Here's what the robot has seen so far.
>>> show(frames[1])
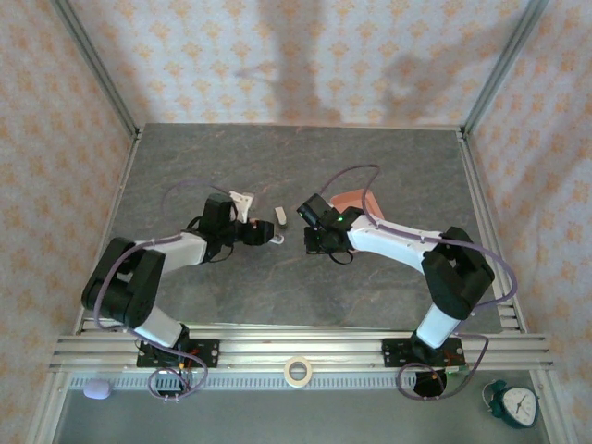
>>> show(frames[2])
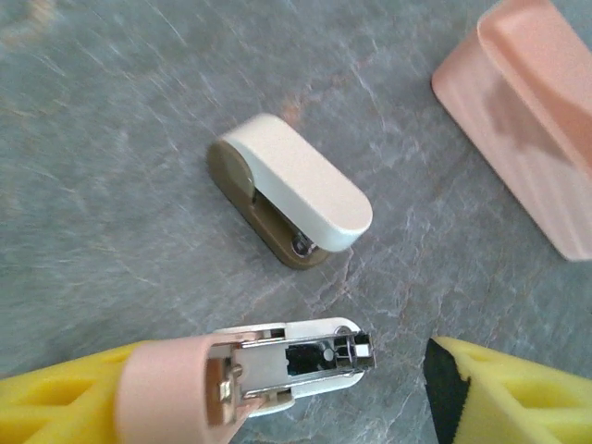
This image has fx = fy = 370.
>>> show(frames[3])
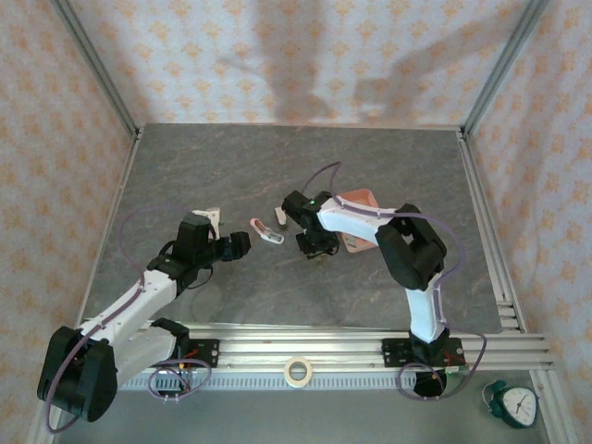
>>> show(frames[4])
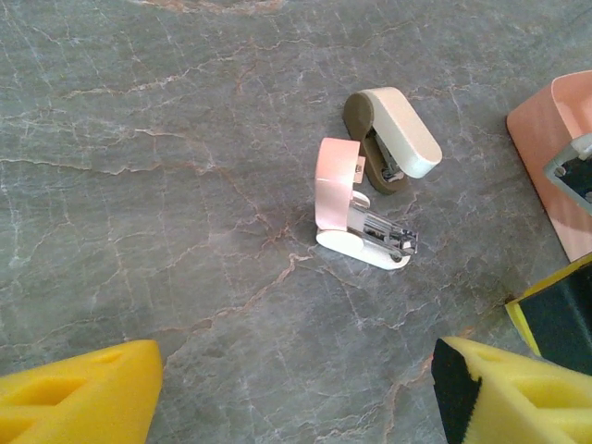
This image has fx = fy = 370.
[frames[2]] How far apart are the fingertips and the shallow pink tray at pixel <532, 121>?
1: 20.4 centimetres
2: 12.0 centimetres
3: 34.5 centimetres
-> 1
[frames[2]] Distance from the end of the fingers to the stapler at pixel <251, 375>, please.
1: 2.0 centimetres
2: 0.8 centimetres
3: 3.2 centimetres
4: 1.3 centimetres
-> 3
